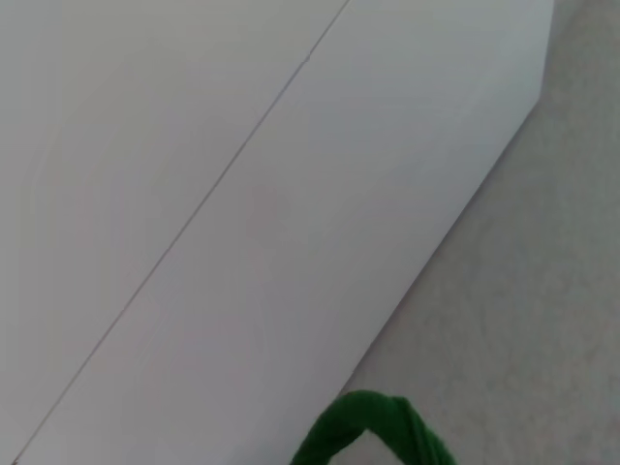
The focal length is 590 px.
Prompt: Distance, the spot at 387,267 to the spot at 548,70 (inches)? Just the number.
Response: 21.0

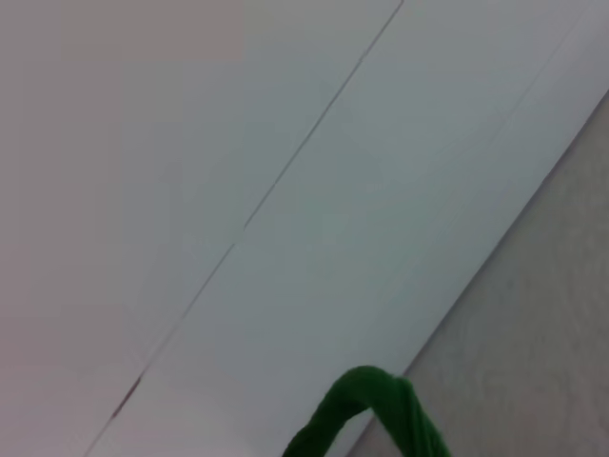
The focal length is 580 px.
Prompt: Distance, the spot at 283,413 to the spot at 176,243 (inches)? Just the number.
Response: 14.9

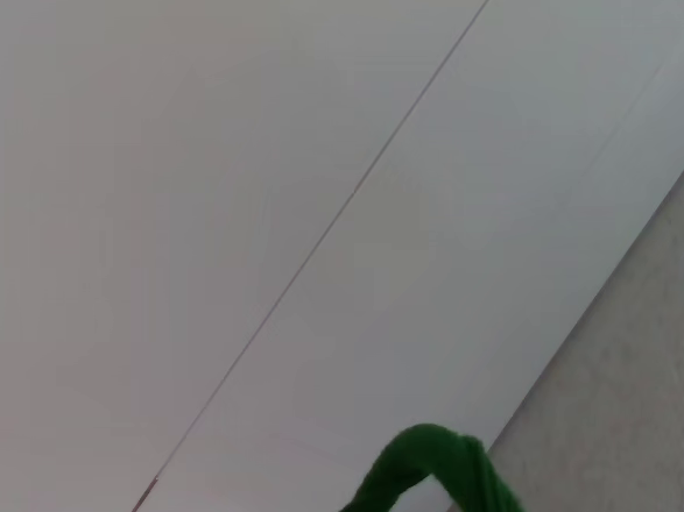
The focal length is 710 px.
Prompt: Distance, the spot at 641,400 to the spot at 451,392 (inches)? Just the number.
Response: 14.4

